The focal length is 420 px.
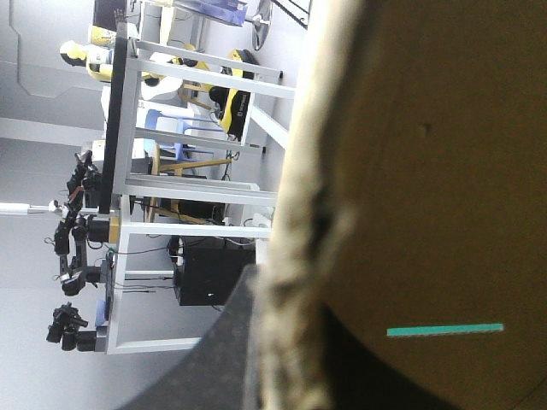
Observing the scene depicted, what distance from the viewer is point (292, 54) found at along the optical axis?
2696mm

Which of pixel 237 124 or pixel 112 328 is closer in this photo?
pixel 112 328

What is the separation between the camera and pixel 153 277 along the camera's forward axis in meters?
2.63

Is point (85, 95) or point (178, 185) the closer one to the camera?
point (178, 185)

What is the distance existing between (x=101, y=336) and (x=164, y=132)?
122.5cm

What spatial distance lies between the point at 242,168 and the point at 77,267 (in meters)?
1.60

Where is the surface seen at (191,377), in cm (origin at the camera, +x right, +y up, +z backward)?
(-1.2, -3.1, -6.7)

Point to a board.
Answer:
[427,172]

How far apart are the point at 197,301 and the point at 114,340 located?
512 mm

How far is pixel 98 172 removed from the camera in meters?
2.21

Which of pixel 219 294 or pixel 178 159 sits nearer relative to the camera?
pixel 219 294

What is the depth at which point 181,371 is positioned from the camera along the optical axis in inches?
2.73

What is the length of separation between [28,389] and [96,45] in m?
1.78

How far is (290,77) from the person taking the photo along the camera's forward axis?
271.2 centimetres

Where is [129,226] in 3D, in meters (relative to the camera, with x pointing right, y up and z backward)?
(-0.629, -0.192, -1.903)

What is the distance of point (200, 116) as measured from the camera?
3695 millimetres

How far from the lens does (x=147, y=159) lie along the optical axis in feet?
11.45

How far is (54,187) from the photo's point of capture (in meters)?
3.87
